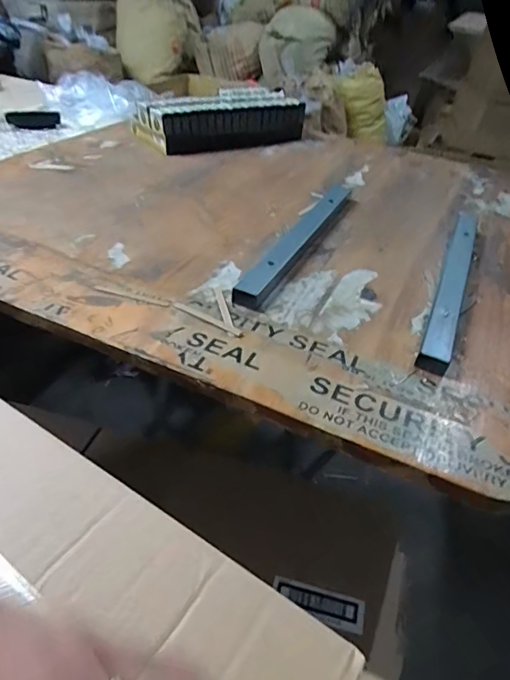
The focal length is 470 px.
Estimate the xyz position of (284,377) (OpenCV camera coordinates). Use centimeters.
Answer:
(2.8, 3.6, 45.5)

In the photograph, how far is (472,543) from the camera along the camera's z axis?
1221 mm

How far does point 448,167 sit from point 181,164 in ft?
1.860

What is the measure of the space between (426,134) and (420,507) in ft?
6.534

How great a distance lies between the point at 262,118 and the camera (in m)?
1.002

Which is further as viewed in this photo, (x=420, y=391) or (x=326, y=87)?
(x=326, y=87)

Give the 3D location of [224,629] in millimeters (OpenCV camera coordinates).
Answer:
(-19, 176, 289)

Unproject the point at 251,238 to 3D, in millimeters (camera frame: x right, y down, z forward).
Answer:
(-5, -147, 689)

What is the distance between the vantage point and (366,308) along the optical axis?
56.2 cm

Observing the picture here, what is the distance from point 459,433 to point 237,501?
44.6 cm

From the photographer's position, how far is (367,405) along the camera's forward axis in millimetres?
438

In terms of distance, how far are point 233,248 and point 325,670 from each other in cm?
50.4

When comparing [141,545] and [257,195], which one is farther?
[257,195]

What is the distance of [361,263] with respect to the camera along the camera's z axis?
65.0 centimetres

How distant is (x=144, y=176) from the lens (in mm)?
850

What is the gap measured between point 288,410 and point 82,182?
2.009 feet

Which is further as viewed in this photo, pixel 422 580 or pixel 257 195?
pixel 422 580

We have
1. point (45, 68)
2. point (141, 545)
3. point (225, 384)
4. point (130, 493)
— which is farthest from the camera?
point (45, 68)

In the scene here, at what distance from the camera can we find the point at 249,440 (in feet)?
4.283

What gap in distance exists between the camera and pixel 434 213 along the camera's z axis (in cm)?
81.5

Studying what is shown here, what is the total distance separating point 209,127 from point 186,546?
0.840 metres

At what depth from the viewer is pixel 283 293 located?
0.570m

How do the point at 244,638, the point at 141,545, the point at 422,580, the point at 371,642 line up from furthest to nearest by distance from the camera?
the point at 422,580, the point at 371,642, the point at 141,545, the point at 244,638
